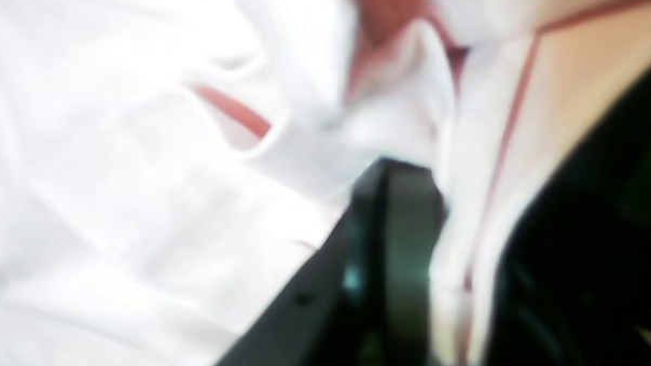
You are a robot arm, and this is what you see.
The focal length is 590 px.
The point at column 411, row 345 sits 8.9 centimeters from the camera.
The point at column 596, row 185 has a depth from the camera of 10.4 centimeters.
The image puts the point at column 414, row 361 at a depth of 9.0 centimeters.
The image puts the point at column 435, row 237 at a depth of 9.0 centimeters.
The vector from the point at column 493, row 342 to the point at column 499, row 295 has a length of 0.7 centimeters.
The distance from the camera to the point at column 493, row 342 is 8.4 centimeters.
Along the camera's viewing axis, the point at column 499, row 295 is 8.3 centimeters out.
